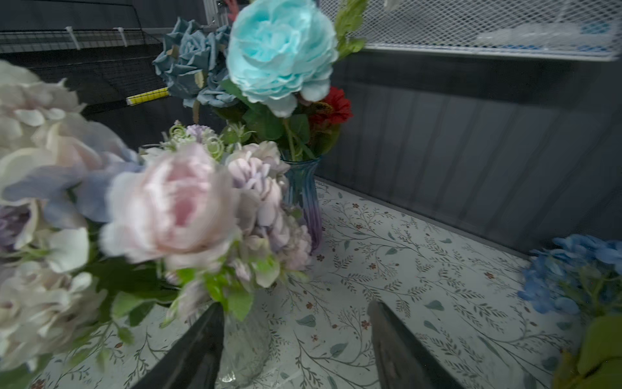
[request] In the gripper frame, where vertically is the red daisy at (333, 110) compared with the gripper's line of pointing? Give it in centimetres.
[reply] up by 3.9 cm
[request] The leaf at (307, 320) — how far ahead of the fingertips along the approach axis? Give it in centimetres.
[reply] 17.4 cm
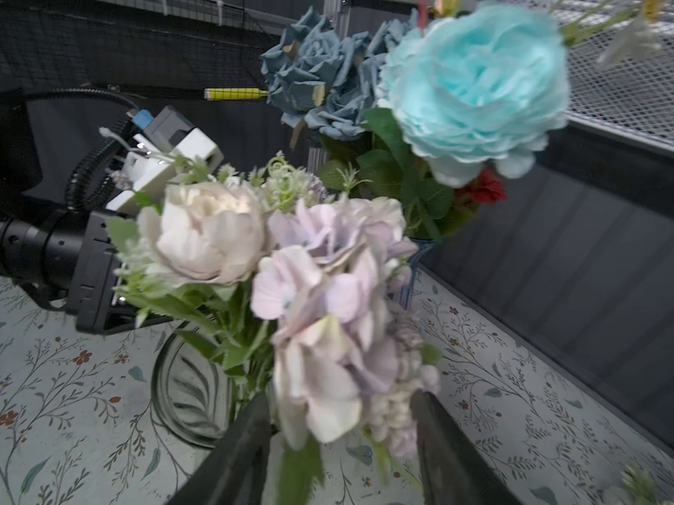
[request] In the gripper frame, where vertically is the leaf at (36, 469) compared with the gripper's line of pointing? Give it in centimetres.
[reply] down by 22.6 cm
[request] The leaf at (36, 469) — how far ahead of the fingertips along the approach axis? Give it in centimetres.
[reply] 9.9 cm
